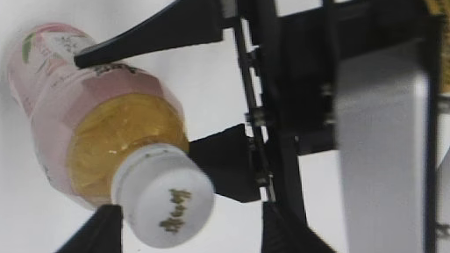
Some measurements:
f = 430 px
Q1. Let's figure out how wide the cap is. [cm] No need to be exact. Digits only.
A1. 4

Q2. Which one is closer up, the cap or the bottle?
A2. cap

